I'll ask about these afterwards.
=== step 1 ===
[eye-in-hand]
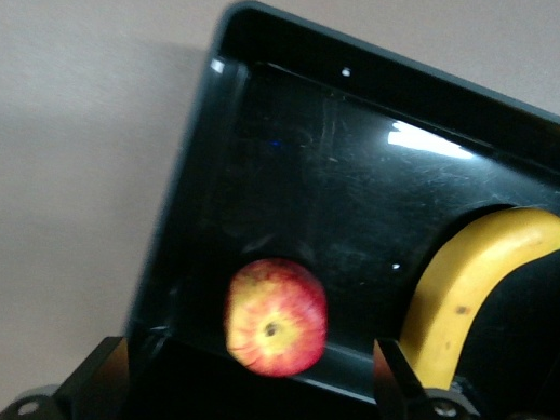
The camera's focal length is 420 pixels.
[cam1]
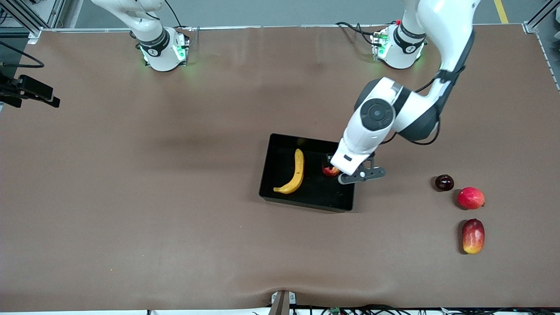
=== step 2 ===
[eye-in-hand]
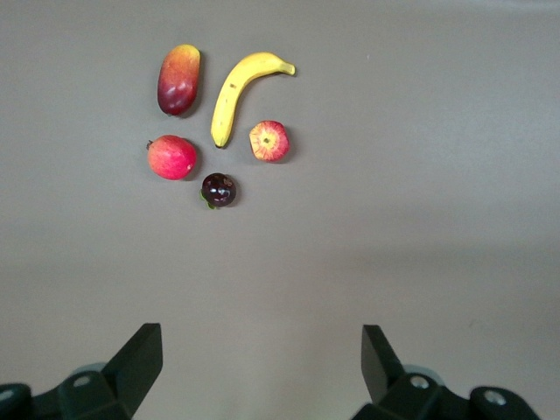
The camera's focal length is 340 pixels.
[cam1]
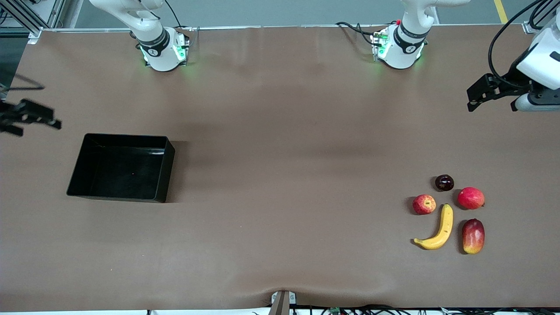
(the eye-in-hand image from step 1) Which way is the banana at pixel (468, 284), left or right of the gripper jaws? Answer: Right.
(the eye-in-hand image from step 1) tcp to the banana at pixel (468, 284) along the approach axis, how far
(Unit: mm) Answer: 112 millimeters.
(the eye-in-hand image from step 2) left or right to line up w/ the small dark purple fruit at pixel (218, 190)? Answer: Left.
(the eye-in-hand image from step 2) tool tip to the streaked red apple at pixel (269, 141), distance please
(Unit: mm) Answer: 431 millimeters.
